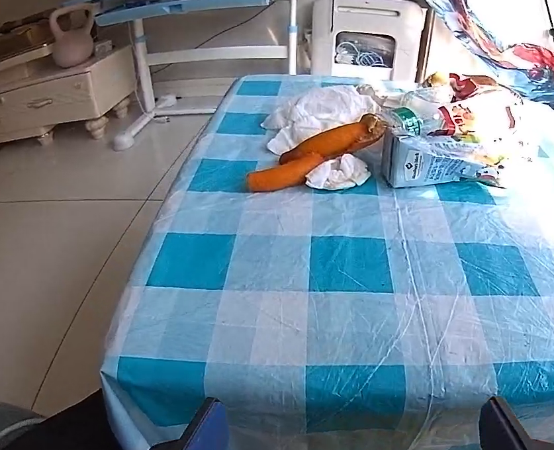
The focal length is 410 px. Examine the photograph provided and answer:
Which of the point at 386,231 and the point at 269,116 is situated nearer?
the point at 386,231

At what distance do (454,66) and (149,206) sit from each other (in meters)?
1.046

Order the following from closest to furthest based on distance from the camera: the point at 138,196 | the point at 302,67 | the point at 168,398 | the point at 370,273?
the point at 168,398 < the point at 370,273 < the point at 138,196 < the point at 302,67

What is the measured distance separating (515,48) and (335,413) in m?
1.309

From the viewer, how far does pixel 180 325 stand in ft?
0.774

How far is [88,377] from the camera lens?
27.10 inches

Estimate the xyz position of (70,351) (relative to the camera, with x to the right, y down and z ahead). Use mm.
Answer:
(-436, 235, 738)

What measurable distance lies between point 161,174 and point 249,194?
962mm

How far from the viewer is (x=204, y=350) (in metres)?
0.221

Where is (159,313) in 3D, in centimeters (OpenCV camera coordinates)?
(-7.4, 5.2, 24.5)

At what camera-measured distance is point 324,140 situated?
0.357m

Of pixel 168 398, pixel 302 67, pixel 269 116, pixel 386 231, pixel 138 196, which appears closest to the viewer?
pixel 168 398

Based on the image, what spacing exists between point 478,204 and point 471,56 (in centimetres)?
110.4

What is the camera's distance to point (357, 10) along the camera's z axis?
46.00 inches

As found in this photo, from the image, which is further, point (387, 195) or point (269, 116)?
point (269, 116)

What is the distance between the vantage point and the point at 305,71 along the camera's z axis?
1.395 metres

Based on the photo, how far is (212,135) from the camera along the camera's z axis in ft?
1.417

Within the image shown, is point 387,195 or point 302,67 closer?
point 387,195

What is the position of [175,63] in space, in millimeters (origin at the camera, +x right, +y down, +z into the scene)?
(-444, -682, 1595)

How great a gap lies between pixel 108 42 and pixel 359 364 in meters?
1.649

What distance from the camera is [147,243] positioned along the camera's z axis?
0.300 meters

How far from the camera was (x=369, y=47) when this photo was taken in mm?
1257

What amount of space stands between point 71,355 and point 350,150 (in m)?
0.690
